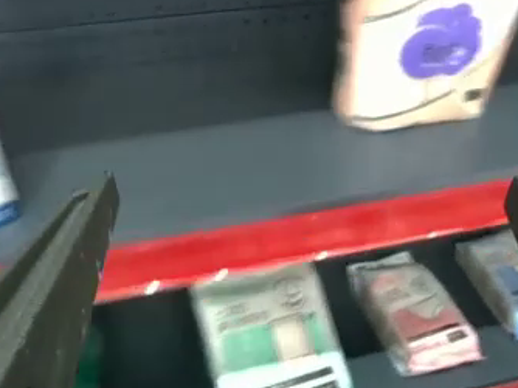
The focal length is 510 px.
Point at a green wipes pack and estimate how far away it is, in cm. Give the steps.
Pixel: (262, 312)
Edges: (209, 368), (335, 334)
Apparent size = sqrt((335 - 209)^2 + (368 - 334)^2) = 131 px
Physical size ≈ 18.4 cm
Depth = focal length * physical size / apparent size = 510 * 18.4 / 131 = 71.6 cm
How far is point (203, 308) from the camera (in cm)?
73.1
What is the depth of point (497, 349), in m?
0.793
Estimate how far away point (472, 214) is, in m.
0.444
